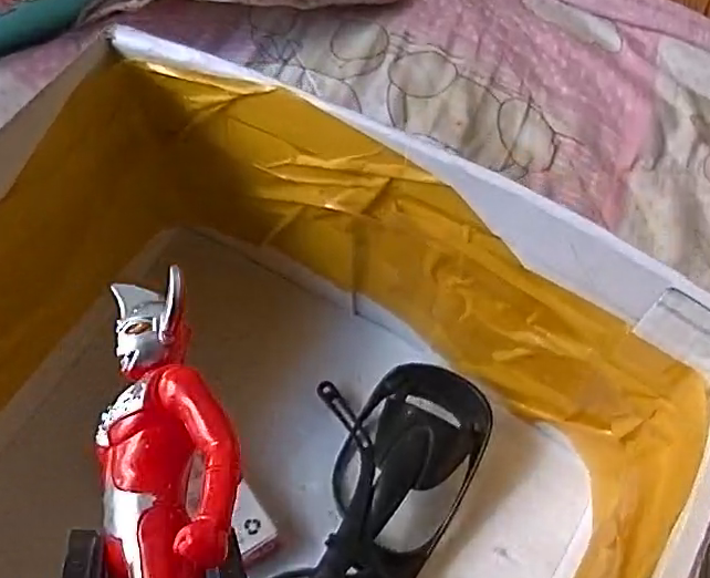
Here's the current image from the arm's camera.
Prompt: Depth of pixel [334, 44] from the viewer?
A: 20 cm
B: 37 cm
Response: B

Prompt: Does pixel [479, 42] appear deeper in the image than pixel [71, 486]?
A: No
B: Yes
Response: B

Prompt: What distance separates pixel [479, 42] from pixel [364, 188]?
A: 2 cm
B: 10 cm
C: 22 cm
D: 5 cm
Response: C

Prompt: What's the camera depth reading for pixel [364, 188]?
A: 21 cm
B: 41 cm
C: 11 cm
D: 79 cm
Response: A

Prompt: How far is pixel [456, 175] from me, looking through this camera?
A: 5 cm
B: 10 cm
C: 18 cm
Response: C

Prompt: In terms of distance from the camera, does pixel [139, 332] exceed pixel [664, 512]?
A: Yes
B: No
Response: B

